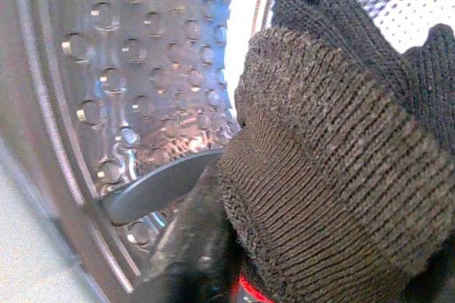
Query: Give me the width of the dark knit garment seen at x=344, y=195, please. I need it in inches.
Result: 1.9 inches
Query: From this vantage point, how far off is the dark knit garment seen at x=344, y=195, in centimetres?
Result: 5.6 centimetres
